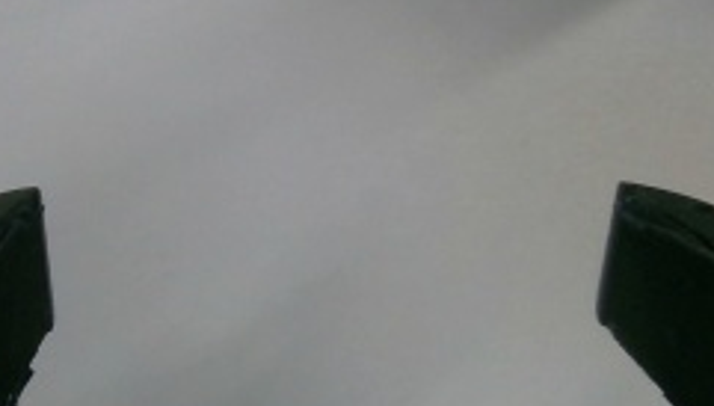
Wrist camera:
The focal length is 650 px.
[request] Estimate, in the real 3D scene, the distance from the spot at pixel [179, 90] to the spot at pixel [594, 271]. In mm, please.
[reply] 150 mm.
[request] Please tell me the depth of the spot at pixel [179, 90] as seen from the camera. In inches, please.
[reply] 8.9 in.
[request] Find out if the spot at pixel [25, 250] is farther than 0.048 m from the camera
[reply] Yes.
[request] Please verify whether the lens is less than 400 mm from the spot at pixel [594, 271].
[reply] Yes.
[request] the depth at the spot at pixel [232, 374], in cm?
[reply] 16.6 cm.
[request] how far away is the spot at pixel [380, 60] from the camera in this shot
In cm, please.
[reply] 25.7 cm.
